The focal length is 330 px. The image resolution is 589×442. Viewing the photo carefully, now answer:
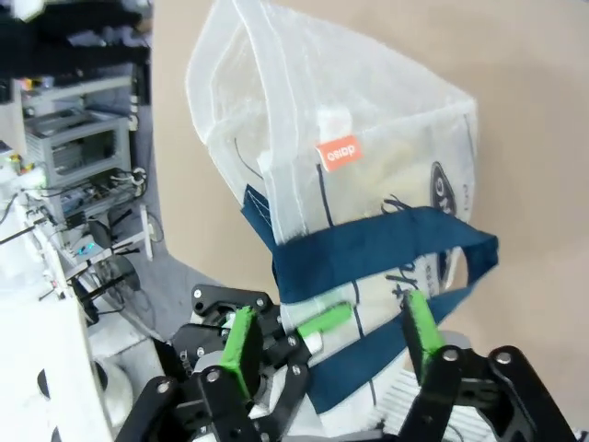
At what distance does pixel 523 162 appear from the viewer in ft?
1.077

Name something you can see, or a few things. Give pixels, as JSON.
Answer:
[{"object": "blue strap", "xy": [386, 250]}]

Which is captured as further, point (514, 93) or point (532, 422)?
point (514, 93)

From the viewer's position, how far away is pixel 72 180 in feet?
6.088

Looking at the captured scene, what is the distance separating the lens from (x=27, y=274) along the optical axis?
249.5 centimetres

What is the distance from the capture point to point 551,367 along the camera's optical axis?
37.8 centimetres

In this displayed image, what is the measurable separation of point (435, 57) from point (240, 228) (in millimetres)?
430

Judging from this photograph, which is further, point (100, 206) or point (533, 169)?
point (100, 206)

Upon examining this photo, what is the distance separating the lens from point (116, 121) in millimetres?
1976

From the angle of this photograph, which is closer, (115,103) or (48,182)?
(48,182)

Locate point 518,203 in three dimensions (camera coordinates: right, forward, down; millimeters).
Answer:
(272, 347, -31)

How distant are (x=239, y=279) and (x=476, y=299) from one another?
0.441 meters

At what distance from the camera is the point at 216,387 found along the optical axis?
0.292 ft

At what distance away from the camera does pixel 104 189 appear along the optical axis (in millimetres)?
2188

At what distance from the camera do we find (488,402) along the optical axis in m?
0.083

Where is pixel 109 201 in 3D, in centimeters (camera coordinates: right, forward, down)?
(-138.2, 224.0, -20.0)

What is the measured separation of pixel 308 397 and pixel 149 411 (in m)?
0.139

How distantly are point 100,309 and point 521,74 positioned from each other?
13.816ft
